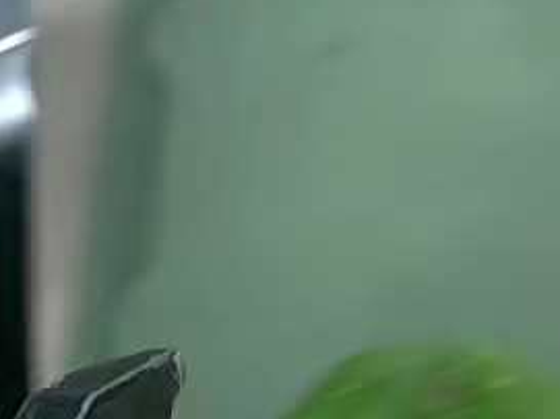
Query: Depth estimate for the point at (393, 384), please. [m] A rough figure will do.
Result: 0.14 m
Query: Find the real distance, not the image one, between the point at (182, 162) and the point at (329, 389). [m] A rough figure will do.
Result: 0.11 m
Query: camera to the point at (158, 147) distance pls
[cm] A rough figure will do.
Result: 24 cm
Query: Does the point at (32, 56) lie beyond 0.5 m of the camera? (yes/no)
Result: no
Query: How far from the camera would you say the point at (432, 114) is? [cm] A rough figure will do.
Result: 22 cm
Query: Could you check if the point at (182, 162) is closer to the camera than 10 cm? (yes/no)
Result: no
